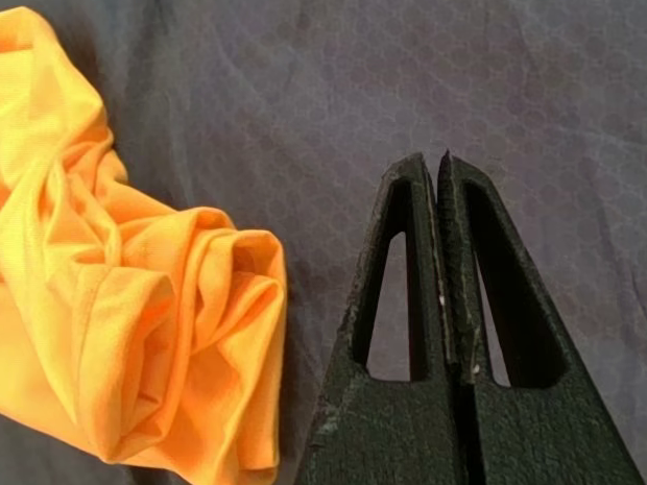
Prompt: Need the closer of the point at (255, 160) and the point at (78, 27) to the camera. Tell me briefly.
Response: Going with the point at (255, 160).

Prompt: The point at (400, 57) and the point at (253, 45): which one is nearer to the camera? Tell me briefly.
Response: Closer: the point at (400, 57)

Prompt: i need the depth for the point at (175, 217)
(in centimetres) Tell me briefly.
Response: The depth is 23.0 cm.

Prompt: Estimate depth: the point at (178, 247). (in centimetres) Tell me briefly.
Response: 22.4 cm from the camera.

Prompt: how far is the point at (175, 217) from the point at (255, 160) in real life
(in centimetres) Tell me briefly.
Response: Approximately 4.6 cm.

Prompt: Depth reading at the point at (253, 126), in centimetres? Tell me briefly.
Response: That's 26.4 cm.

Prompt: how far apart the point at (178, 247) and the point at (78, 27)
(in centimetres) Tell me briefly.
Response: I get 17.1 cm.

